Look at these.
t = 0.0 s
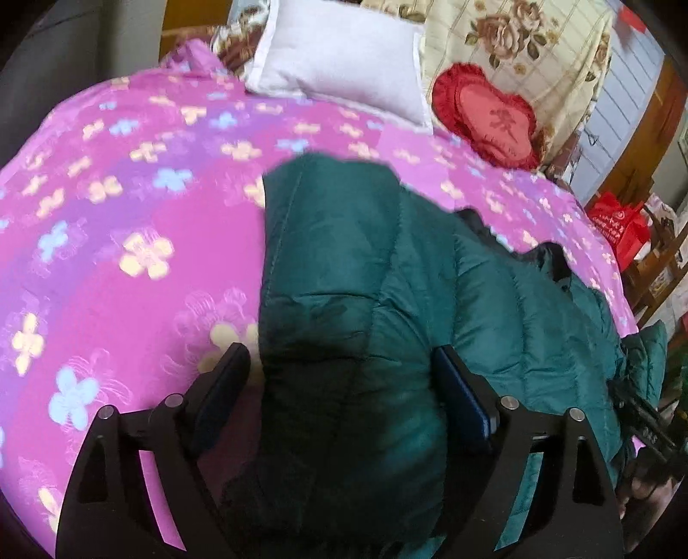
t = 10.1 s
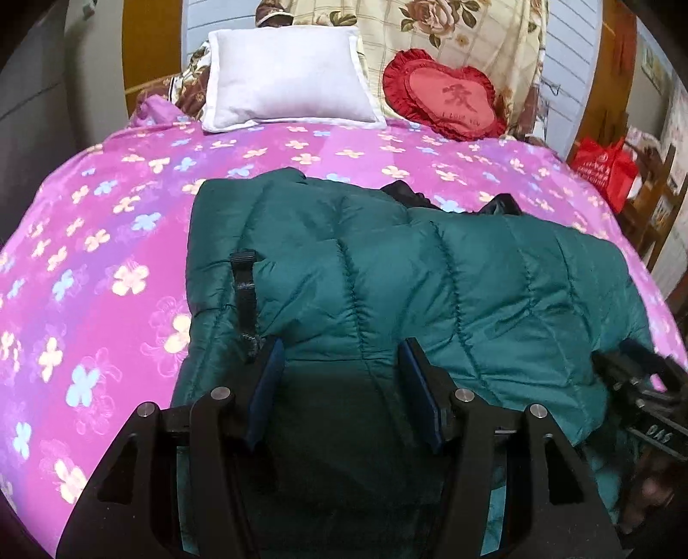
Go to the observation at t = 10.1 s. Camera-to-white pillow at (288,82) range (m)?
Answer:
0.443 metres.
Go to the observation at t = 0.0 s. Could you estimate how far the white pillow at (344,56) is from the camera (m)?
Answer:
Approximately 0.385 metres.
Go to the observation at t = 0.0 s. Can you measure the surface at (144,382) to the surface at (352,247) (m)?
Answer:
Just about 0.115 metres.
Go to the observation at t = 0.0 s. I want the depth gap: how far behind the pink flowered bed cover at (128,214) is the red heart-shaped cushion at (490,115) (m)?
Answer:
Close to 0.451 metres.
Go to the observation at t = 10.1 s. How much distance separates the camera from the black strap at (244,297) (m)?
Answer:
Depth: 0.112 metres.
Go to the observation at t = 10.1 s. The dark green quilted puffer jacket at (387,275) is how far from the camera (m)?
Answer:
The camera is 0.114 metres from the dark green quilted puffer jacket at (387,275).
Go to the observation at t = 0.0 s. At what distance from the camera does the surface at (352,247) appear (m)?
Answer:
Estimated at 0.099 metres.
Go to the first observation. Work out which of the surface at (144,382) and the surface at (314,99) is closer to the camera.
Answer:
The surface at (144,382) is nearer.
